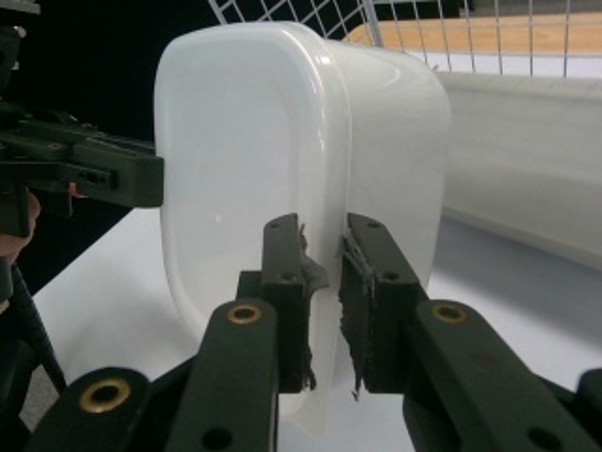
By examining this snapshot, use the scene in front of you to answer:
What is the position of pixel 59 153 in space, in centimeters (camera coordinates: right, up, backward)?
(-11.0, 3.3, -18.2)

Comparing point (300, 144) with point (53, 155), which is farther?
point (53, 155)

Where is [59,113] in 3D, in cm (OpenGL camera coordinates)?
(-13.4, 6.2, -22.0)

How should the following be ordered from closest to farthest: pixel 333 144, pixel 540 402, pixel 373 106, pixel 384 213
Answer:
pixel 540 402
pixel 333 144
pixel 373 106
pixel 384 213

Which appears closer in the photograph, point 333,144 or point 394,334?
point 394,334

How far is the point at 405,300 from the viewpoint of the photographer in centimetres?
7.6

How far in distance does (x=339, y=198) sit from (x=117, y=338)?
32.5 cm

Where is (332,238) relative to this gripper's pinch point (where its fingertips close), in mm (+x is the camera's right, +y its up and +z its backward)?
(4, 3, -3)

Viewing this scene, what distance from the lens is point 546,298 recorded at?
0.241m

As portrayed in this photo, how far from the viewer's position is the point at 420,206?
174 mm

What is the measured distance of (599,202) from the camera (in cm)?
25.0

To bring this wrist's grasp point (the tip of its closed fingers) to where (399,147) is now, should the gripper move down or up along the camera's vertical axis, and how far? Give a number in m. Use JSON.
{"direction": "up", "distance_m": 0.035}

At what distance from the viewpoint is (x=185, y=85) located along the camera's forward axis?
0.566 ft

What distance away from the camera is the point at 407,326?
73 mm

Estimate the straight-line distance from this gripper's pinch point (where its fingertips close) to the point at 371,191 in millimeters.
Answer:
43

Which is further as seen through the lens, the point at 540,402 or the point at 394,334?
the point at 394,334

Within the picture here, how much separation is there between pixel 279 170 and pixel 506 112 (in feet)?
0.881

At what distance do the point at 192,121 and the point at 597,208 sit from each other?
238mm

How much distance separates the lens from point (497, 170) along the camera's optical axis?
0.296 metres

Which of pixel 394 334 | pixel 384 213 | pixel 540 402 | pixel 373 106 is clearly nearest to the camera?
pixel 540 402

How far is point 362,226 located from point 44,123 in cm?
18.8

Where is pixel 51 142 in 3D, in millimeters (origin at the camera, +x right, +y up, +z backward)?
(-119, 40, -190)

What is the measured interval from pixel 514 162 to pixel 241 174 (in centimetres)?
22.2

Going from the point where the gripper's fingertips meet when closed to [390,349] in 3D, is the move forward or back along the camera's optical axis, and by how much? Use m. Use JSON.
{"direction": "back", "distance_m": 0.036}

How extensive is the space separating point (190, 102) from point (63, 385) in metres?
0.310

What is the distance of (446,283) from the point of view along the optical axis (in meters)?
0.272

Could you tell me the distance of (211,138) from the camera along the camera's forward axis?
16.7cm
